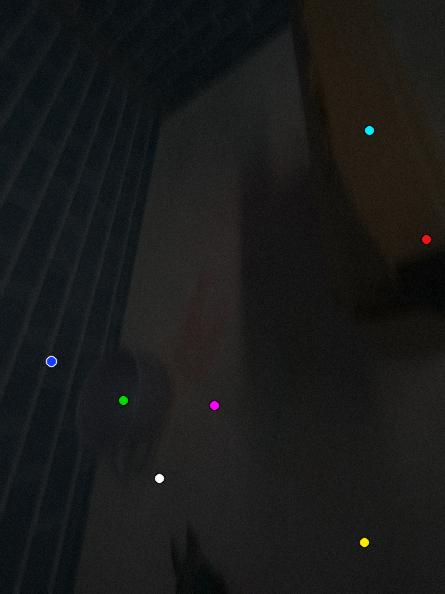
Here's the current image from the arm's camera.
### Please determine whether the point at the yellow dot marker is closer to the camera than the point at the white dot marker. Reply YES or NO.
YES

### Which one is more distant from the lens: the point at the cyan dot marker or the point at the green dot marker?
The point at the green dot marker

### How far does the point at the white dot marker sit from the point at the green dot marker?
Around 109 millimeters

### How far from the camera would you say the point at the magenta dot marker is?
Around 328 millimeters

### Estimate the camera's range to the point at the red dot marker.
Around 95 millimeters

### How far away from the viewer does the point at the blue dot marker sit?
Around 434 millimeters

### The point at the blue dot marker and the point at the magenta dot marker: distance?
Around 274 millimeters

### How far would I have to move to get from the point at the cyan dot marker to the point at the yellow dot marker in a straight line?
Around 303 millimeters

